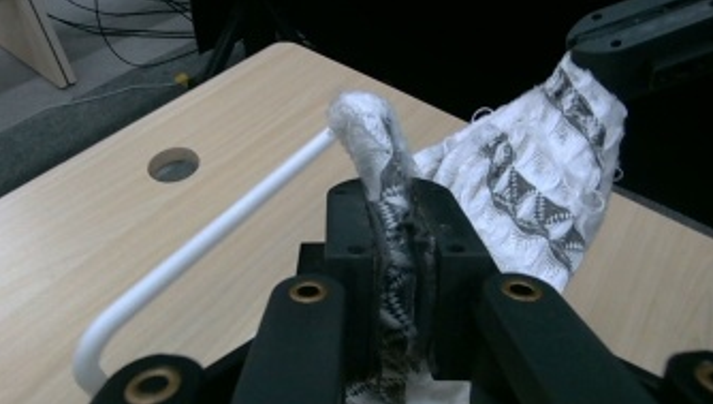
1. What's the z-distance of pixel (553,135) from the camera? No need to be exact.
0.15 m
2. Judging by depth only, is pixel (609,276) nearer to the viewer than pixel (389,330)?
no
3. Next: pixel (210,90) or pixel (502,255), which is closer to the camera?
pixel (502,255)
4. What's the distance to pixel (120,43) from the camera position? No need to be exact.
1.62 m
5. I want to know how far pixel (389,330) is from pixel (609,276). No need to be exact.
0.37 m
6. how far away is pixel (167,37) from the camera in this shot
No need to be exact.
1.67 m
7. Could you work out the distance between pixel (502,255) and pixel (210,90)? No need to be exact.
0.48 m
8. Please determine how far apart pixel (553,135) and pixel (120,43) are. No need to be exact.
1.82 m
